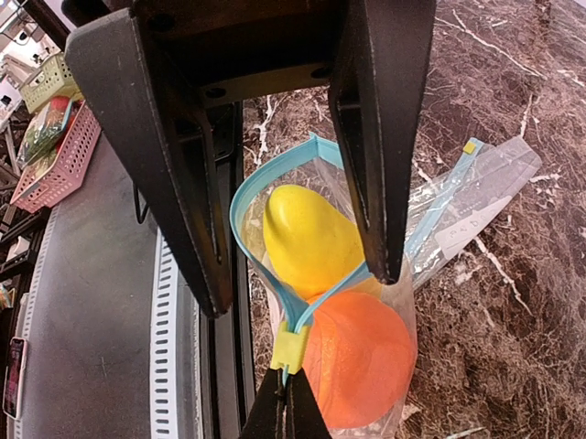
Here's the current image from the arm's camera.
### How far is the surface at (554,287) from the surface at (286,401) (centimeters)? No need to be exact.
25 centimetres

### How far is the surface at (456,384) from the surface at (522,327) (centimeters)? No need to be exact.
7 centimetres

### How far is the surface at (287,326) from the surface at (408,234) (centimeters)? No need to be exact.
21 centimetres

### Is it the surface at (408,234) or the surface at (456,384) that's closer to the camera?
The surface at (456,384)

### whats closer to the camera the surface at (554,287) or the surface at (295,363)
The surface at (295,363)

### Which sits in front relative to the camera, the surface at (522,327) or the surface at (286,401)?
The surface at (286,401)

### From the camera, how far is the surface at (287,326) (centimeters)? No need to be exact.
9 centimetres

